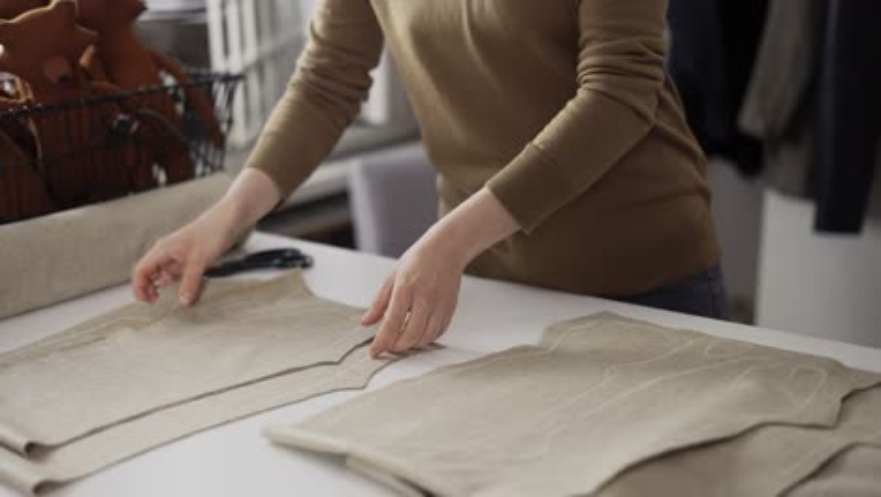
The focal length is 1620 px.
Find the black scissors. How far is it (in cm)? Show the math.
Position in the image: (262, 262)
Opposite edges: (206, 272), (309, 256)
Apparent span = √((309 - 206)² + (272 - 256)²) = 104 px
Physical span ≈ 15.0 cm
Depth = focal length · physical span / apparent span = 1620 · 15.0 / 104 = 233.7 cm
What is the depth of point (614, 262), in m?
2.21
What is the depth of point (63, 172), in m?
2.24
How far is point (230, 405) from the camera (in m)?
1.81
